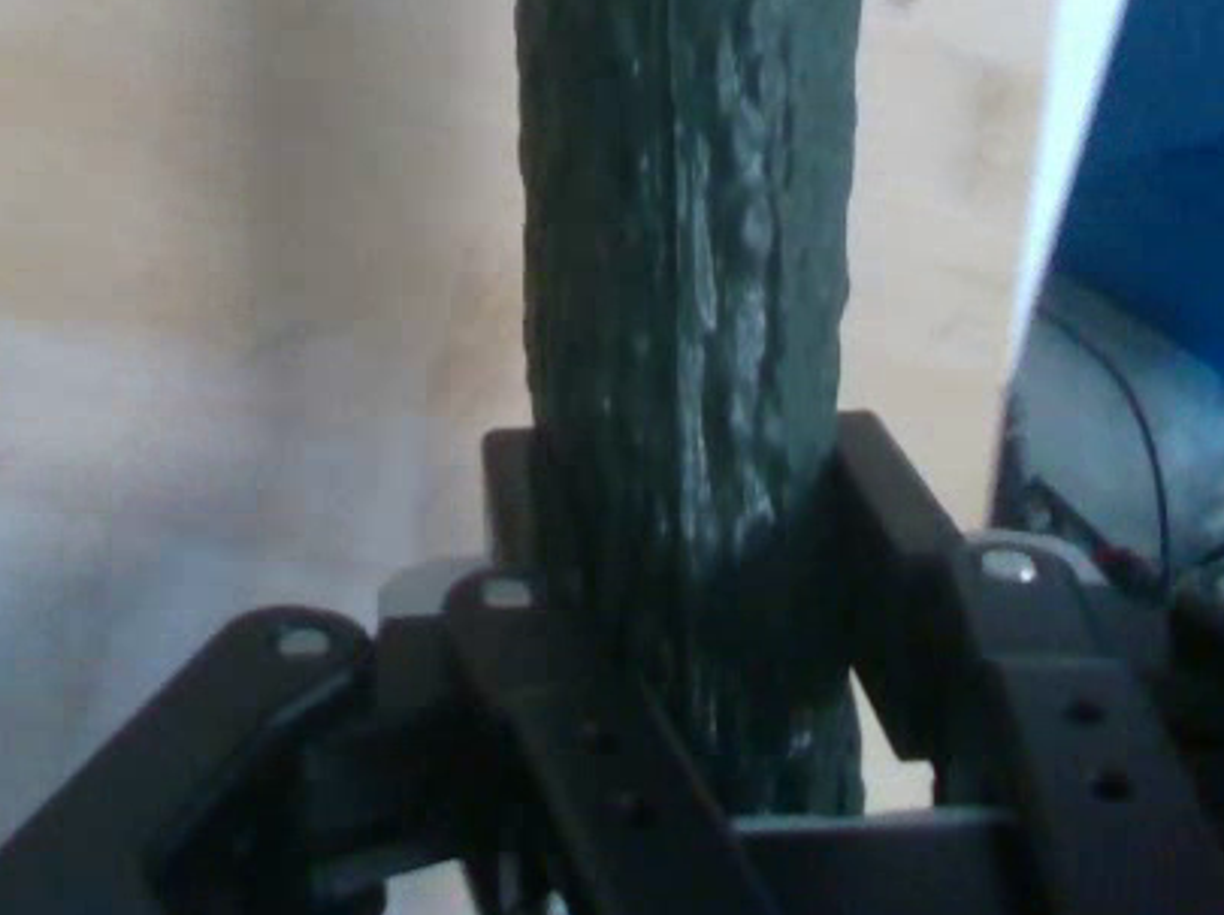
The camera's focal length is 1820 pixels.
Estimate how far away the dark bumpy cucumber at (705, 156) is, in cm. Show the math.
Real size ≈ 2.9 cm
Edges: (522, 155), (854, 157)
Size in pixels = √((854 - 522)² + (157 - 155)²) = 332 px
Depth = focal length · real size / size in pixels = 1820 · 2.9 / 332 = 15.9 cm
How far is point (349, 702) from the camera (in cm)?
13.3
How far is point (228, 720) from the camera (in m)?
0.125
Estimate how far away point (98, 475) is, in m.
0.235
